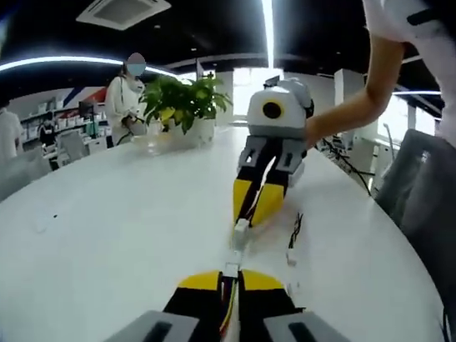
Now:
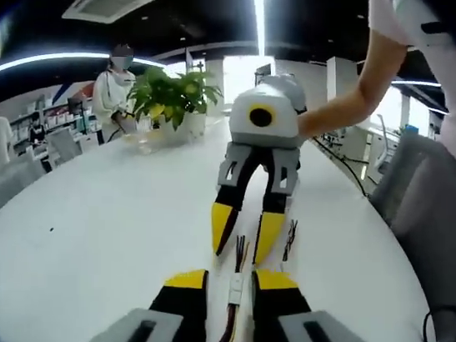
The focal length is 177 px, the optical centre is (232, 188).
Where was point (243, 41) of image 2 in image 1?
[252, 53]
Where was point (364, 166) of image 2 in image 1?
[371, 178]
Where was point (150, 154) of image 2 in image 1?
[159, 156]
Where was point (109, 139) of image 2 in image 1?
[118, 142]
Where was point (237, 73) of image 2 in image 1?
[246, 86]
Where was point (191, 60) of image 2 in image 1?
[201, 70]
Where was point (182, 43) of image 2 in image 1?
[193, 54]
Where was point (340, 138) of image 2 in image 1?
[347, 151]
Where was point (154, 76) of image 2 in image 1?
[166, 81]
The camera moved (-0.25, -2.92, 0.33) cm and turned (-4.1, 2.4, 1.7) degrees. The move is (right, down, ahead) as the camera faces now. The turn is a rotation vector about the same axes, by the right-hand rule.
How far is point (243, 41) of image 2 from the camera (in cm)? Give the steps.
Same point in image 1: (252, 53)
Lens distortion: too large to triangulate
Estimated depth ≈ 356.0 cm
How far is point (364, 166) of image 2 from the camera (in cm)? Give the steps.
Same point in image 1: (371, 178)
Lens distortion: too large to triangulate
Estimated depth ≈ 287.1 cm
